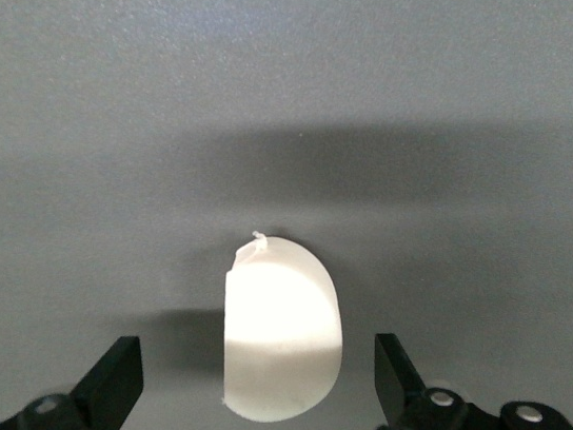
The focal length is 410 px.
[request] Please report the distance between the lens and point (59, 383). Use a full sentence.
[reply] The distance from the camera to point (59, 383) is 7.3 inches.
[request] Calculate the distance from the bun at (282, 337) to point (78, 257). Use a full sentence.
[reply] The distance from the bun at (282, 337) to point (78, 257) is 3.6 inches.
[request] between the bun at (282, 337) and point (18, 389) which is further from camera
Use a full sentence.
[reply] From the camera's viewpoint, the farther of the bun at (282, 337) and point (18, 389) is point (18, 389).
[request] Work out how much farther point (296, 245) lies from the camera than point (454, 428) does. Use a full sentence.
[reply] Depth-wise, point (296, 245) exceeds point (454, 428) by 2.4 inches.
